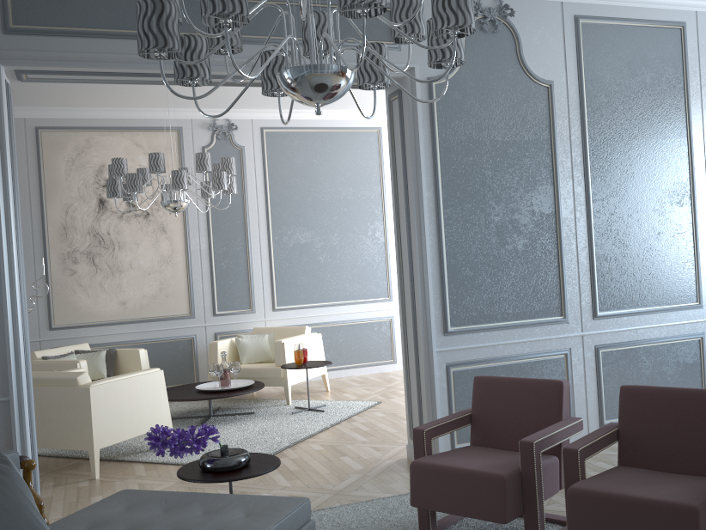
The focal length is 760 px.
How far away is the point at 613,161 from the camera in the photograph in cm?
463

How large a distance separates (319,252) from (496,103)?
372 centimetres

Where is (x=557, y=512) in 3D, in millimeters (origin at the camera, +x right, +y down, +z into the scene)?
(922, 1114, 3394)

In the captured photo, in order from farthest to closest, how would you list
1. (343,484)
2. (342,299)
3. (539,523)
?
(342,299), (343,484), (539,523)

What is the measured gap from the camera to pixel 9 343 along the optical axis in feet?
11.6

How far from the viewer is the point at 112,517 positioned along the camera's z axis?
2.62 m

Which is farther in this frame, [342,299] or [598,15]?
[342,299]

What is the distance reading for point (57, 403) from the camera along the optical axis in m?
4.70

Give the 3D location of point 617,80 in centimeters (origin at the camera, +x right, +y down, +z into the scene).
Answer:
(164, -114, 466)

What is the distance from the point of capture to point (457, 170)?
14.1 ft

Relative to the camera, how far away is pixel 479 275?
4323mm

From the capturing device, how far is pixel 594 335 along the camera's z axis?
4.57 meters

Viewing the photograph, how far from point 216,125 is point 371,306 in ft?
7.90

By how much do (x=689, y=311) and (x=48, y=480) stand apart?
13.4 ft

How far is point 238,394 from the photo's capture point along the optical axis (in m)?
5.83

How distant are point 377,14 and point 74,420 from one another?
3.60 m

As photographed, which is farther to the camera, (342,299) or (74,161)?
(342,299)

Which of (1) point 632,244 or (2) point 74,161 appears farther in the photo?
(2) point 74,161

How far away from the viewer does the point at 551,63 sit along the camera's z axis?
14.8 ft

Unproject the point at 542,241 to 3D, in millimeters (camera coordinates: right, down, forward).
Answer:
(1118, -137, 4462)

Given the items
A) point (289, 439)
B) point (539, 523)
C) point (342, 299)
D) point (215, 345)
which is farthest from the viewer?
point (342, 299)

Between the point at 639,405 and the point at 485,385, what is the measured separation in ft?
2.35

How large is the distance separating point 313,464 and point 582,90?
2.76 meters
